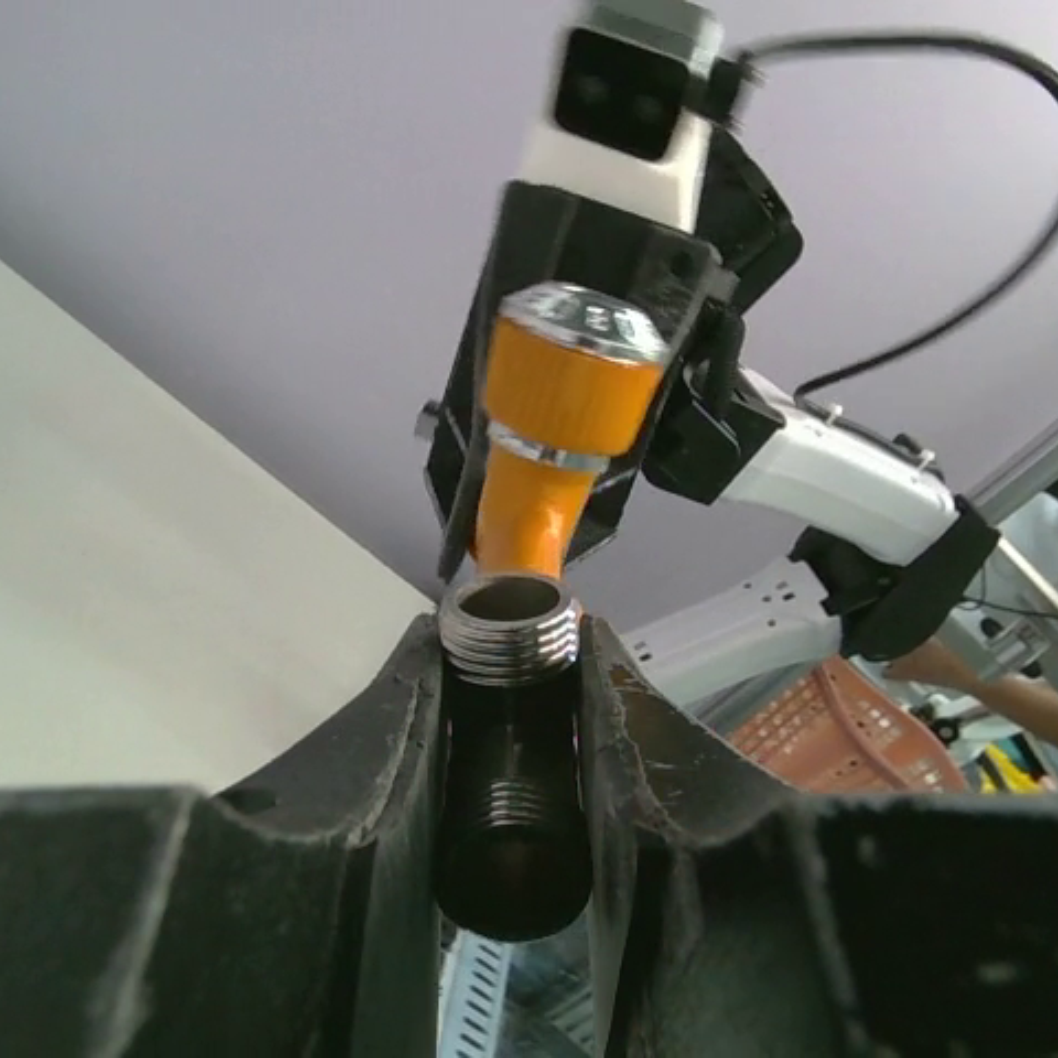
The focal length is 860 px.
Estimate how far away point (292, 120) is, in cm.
74.4
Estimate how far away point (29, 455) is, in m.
0.627
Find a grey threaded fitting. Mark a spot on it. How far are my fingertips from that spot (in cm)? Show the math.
Where the fingertips would meet: at (515, 638), depth ≈ 14.9 cm
Grey threaded fitting: at (510, 627), depth ≈ 12.6 cm
Ahead = object depth - fingertip depth = 12.6 - 14.9 = -2.3 cm
Right of the fingertips ≈ 0.0 cm
Down from the fingertips ≈ -0.4 cm
Distance = √(ahead² + right² + down²) = √((-2.3)² + 0.0² + (-0.4)²) = 2.3 cm
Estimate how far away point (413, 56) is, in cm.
71.2
